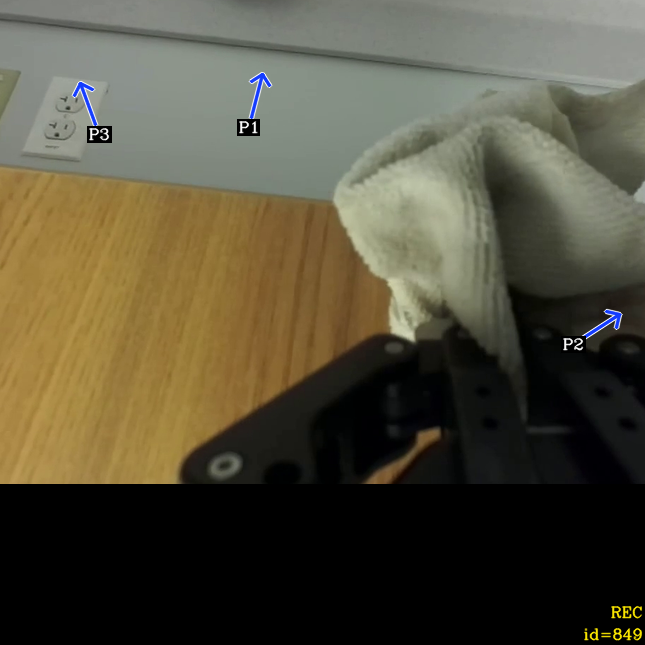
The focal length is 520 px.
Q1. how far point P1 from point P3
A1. 9.0 inches

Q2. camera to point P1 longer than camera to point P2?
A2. yes

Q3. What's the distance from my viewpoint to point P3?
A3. 27.4 inches

